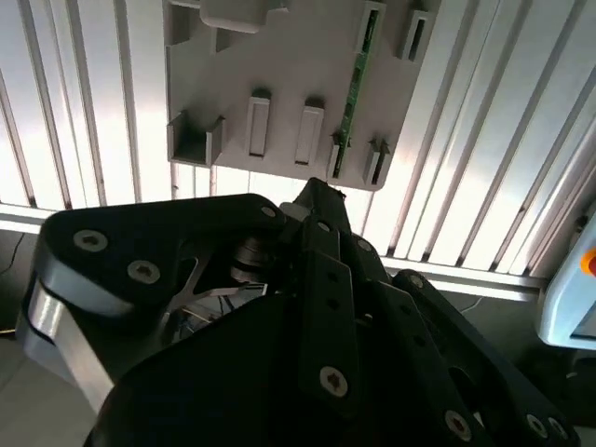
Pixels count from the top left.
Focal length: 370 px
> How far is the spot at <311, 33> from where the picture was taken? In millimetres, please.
294 mm
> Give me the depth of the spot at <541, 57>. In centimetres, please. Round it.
30 cm
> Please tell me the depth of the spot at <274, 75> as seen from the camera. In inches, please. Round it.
12 in
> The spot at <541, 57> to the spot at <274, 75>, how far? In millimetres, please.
221 mm
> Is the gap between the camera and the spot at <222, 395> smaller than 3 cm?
nope
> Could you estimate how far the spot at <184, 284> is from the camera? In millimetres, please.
99 mm
